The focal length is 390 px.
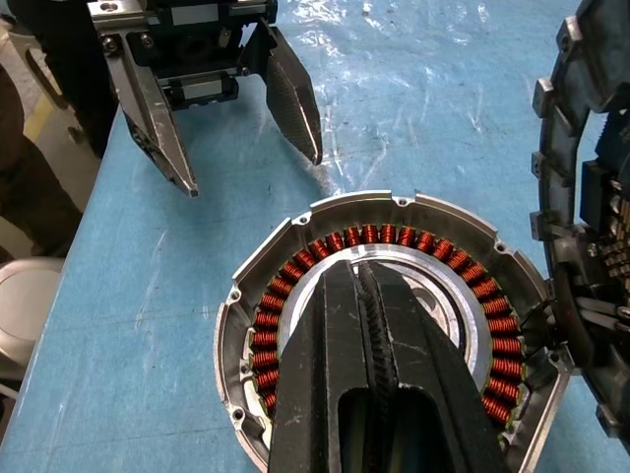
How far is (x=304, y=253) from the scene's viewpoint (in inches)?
5.18

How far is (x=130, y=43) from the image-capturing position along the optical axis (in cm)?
15.7

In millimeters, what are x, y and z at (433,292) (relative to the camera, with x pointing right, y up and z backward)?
(36, -16, -114)

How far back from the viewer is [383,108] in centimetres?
21.8

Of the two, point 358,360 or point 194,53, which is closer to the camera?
point 358,360

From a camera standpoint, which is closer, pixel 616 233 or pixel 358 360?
pixel 358 360

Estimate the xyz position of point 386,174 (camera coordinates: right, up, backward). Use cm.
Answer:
(3.6, 3.1, -18.7)

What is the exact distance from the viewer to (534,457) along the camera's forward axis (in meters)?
0.09

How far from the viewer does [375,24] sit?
10.70 inches

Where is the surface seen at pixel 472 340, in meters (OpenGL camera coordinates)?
(0.045, -0.028, -0.107)

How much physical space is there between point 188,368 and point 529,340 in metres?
0.11

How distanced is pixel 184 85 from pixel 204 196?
0.06 m

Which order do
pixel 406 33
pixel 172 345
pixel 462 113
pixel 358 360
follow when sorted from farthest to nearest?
pixel 406 33 → pixel 462 113 → pixel 172 345 → pixel 358 360

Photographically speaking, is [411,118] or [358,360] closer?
[358,360]

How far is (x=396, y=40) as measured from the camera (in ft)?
0.84

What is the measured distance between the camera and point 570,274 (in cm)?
9.5

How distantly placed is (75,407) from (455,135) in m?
0.20

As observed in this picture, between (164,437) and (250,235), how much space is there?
8.4 cm

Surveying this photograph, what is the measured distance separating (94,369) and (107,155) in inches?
4.97

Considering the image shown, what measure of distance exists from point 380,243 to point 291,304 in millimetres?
36

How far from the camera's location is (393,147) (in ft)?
0.65

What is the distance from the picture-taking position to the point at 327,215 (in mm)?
135

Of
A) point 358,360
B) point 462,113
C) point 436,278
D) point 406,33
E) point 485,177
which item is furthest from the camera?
point 406,33
